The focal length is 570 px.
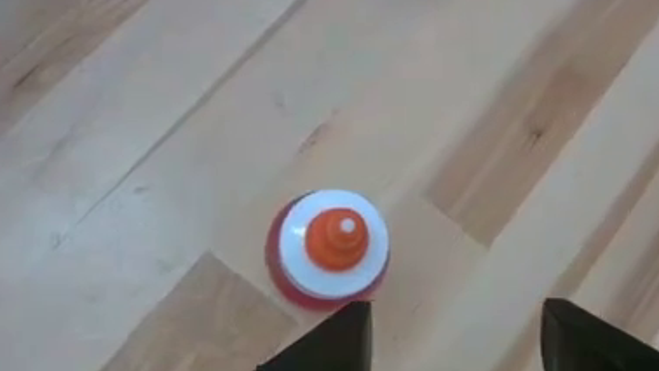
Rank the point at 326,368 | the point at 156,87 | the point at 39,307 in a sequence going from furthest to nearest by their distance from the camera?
the point at 156,87 → the point at 39,307 → the point at 326,368

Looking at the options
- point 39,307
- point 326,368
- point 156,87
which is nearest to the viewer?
point 326,368

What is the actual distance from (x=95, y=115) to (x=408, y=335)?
0.505ft

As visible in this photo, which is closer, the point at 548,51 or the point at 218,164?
the point at 218,164

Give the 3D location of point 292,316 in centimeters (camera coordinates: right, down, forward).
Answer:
(-1.5, 5.3, 22.8)

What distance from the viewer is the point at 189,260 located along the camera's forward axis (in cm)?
23.1

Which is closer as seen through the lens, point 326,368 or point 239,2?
point 326,368

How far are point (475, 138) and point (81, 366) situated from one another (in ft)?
0.60

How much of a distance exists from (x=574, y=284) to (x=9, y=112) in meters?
0.24

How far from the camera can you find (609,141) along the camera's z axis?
0.838 ft

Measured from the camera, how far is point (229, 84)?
0.816ft

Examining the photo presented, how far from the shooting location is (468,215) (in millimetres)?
243

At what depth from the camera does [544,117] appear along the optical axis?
10.07 inches

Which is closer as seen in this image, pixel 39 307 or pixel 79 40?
pixel 39 307

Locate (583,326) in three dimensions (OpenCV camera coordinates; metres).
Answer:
(0.041, 0.023, 0.084)

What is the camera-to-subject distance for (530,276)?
23.8cm

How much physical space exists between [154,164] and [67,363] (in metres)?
0.08

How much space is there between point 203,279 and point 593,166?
0.592 ft

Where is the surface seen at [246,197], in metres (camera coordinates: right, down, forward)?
(-0.033, 0.005, 0.238)

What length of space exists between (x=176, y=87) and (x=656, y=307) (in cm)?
23.2

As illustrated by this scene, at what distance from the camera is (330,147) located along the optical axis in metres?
0.24

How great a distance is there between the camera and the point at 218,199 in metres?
0.24

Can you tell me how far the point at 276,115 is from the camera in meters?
0.25
